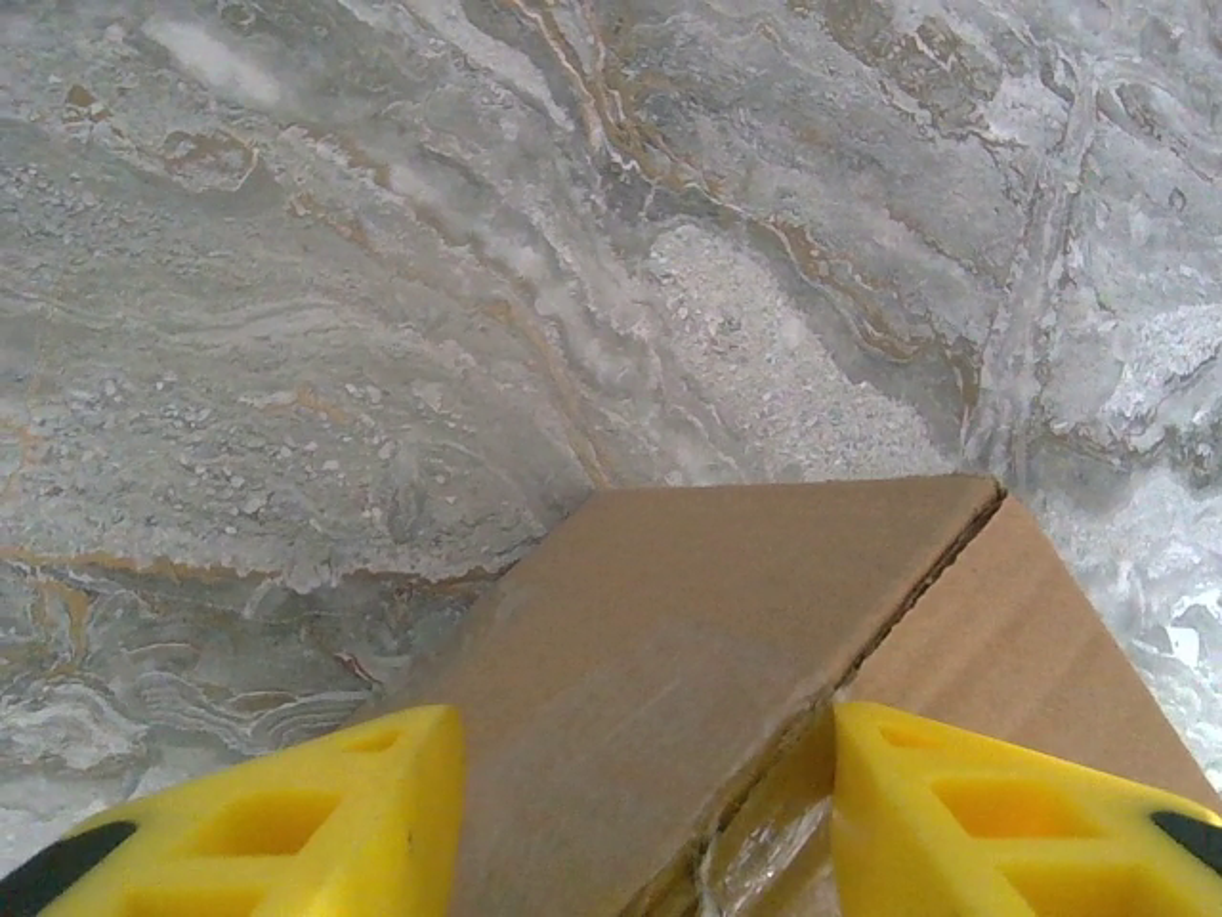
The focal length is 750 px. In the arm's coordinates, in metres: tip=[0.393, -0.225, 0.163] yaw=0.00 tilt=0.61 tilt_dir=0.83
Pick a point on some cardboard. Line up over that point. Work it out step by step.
Cardboard: pixel (646, 677)
Spot straight below the gripper: (422, 572)
Offset right in the image ~ 0.018 m
Offset up in the image ~ -0.002 m
Image right, in the arm's axes = (cos(yaw), sin(yaw)) = (cos(0.00), sin(0.00)) = (1.000, 0.000)
Image up, in the arm's axes = (-sin(yaw), cos(yaw)) = (0.000, 1.000)
Move = offset right * image right + offset up * image up = 0.018 * (1.000, 0.000) + (-0.002) * (0.000, 1.000) = (0.018, -0.002) m
Goal = tip + move = (0.393, -0.225) + (0.018, -0.002) = (0.411, -0.227) m
Distance to move = sqrt(0.018**2 + (-0.002)**2) = 0.018 m
Already lined up (within 0.02 m)? 0.018 < 0.02, so yes
